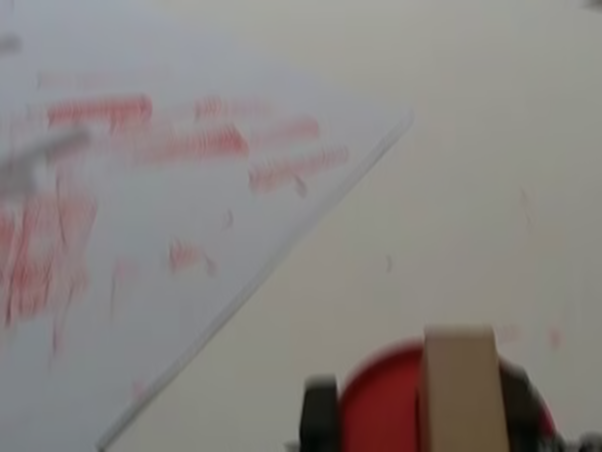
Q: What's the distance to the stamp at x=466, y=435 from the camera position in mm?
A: 144 mm
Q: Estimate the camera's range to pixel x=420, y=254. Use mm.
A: 247 mm
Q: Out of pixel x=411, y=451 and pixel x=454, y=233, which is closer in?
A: Pixel x=411, y=451
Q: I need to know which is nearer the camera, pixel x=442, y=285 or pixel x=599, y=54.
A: Pixel x=442, y=285
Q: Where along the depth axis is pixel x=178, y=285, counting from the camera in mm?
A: 242 mm
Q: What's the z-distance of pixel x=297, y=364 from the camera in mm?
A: 216 mm
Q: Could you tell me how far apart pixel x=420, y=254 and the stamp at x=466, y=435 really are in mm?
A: 109 mm
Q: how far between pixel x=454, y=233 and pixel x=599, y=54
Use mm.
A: 157 mm
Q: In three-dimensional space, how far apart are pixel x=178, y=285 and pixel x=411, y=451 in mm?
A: 103 mm
